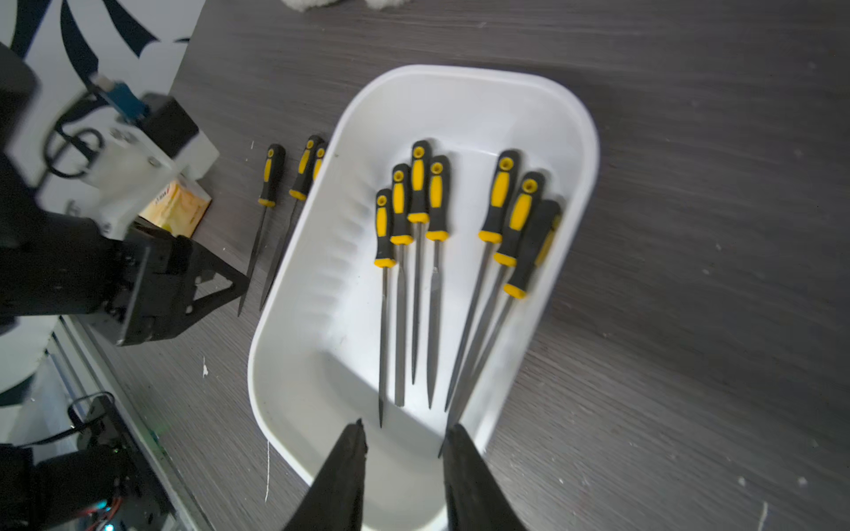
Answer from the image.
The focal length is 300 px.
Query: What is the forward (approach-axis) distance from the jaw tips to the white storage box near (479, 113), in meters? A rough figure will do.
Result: Estimated 0.15 m.
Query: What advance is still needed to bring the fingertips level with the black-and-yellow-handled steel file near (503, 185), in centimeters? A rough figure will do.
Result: About 14 cm, forward only.
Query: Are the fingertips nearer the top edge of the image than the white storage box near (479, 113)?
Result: No.
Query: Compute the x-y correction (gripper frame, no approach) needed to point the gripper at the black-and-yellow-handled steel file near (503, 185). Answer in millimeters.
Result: It's 62 mm to the right and 45 mm up.
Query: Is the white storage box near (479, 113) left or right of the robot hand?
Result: Right, judging by the image.
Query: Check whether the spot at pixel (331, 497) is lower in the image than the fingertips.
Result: Yes.
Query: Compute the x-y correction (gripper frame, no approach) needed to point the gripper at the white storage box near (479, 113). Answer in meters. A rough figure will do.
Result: The in-plane displacement from the gripper axis to the white storage box near (479, 113) amounts to 0.04 m to the right and 0.09 m up.
